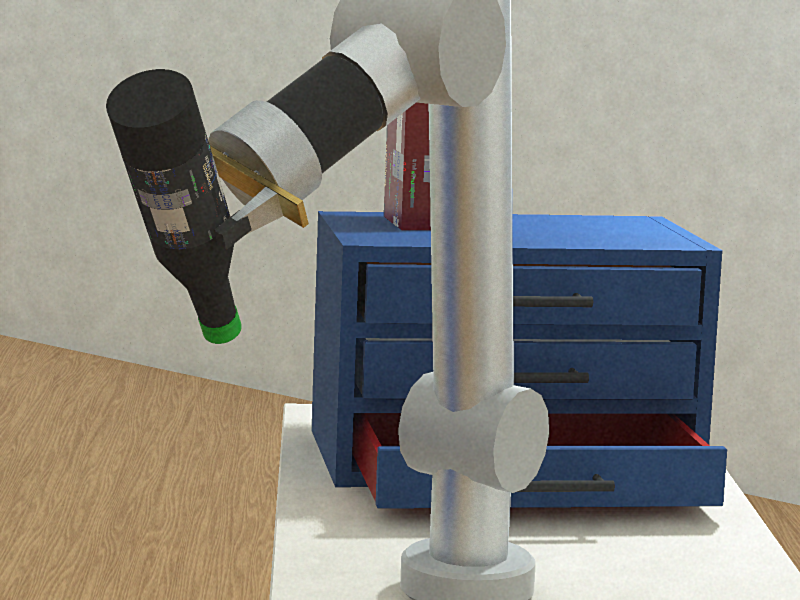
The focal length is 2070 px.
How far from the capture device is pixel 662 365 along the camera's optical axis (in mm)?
2204

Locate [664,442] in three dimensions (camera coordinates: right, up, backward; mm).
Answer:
(292, -157, -2288)

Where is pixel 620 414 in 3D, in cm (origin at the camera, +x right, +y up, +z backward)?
(24.8, -12.9, -232.9)

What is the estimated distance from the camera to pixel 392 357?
7.082ft

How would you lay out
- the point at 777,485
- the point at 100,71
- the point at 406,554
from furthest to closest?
the point at 100,71, the point at 777,485, the point at 406,554

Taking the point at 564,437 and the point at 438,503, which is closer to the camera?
the point at 438,503

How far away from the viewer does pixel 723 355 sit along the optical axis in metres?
4.757

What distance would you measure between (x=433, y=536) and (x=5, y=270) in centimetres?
445.1

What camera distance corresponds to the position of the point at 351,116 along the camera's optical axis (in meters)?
1.514

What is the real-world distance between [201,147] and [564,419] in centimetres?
98.6

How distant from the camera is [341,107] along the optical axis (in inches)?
59.44

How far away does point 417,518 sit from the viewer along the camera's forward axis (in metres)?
2.088

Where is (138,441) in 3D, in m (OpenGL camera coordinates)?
(-0.634, -0.343, -5.024)

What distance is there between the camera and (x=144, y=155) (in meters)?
1.399

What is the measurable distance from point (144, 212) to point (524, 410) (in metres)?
0.488

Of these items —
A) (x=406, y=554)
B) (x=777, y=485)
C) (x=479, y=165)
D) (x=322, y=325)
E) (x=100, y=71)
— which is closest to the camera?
(x=479, y=165)

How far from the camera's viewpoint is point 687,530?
2083 millimetres

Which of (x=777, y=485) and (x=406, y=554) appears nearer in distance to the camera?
(x=406, y=554)

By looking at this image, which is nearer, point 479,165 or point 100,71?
point 479,165

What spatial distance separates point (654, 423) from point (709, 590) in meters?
0.448

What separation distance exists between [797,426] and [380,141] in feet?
4.286

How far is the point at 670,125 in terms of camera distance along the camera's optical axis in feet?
15.618

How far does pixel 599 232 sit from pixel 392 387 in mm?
312
